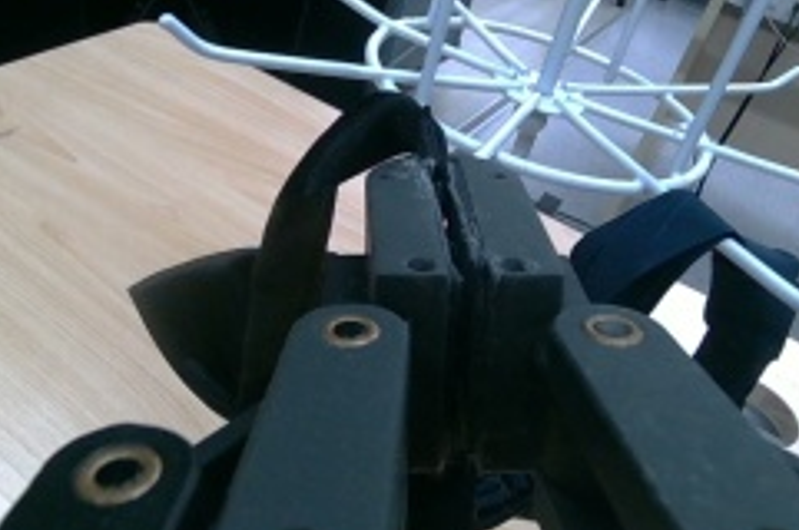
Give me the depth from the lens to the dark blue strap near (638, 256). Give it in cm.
Around 15.8 centimetres
